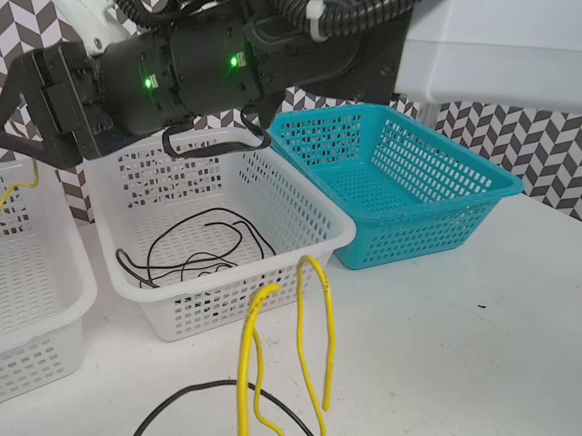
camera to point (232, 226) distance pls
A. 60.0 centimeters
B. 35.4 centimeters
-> A
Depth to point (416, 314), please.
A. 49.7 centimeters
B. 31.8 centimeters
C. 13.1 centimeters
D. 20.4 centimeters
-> A
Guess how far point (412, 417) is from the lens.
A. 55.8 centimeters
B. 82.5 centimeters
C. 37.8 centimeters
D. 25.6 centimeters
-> C
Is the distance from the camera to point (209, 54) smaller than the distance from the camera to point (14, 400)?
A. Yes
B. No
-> A
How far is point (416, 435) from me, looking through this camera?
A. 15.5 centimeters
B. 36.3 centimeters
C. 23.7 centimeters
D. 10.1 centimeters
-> B
